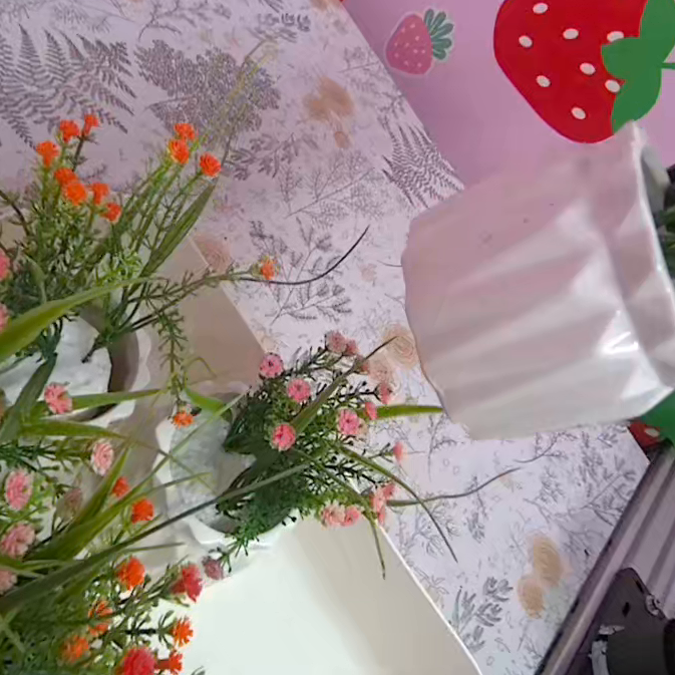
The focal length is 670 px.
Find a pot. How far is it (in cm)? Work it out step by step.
Location: (558, 326)
Opposite edges: (511, 172), (593, 422)
Size in the image = √((593 − 511)² + (422 − 172)²) = 263 px
Actual size ≈ 8.2 cm
Distance from the camera = focal length × actual size ÷ size in the image = 670 × 8.2 ÷ 263 = 20.9 cm
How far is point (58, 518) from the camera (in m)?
0.220
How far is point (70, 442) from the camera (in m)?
0.224
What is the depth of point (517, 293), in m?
0.214
